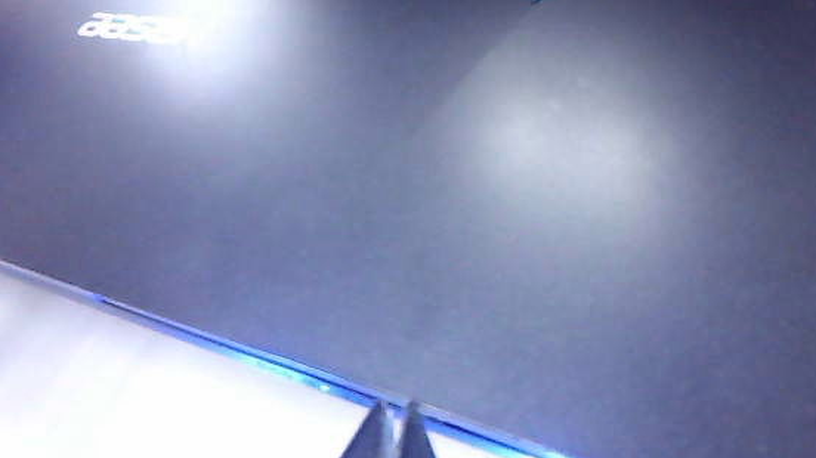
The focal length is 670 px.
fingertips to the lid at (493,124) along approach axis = 0.055m
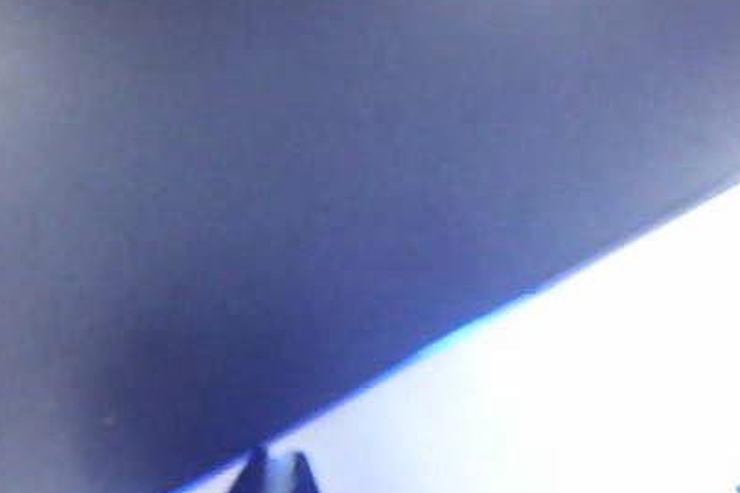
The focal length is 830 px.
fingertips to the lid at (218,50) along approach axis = 0.056m
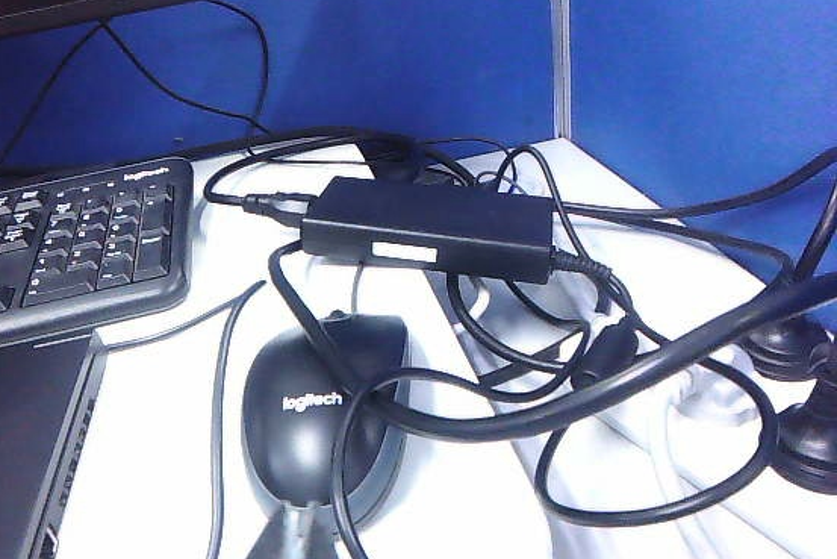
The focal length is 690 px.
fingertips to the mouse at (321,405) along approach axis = 0.106m
